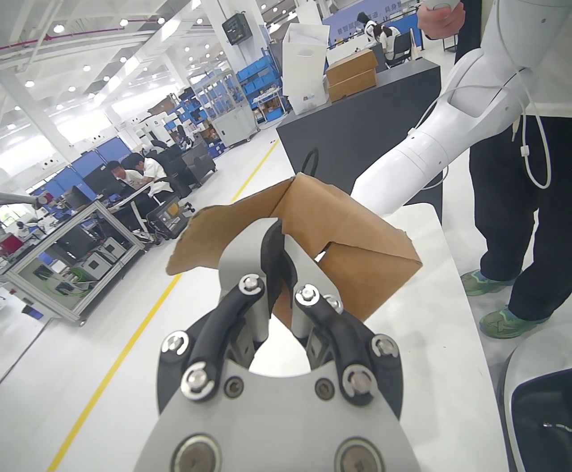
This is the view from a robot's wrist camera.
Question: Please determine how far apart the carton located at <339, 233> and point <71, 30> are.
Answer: roughly 7.73 metres

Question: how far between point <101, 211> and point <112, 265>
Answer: Just about 0.68 metres.

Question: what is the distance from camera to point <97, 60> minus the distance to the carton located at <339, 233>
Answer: Around 4.78 metres, I think.

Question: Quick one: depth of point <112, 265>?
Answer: I'd estimate 2.60 metres.

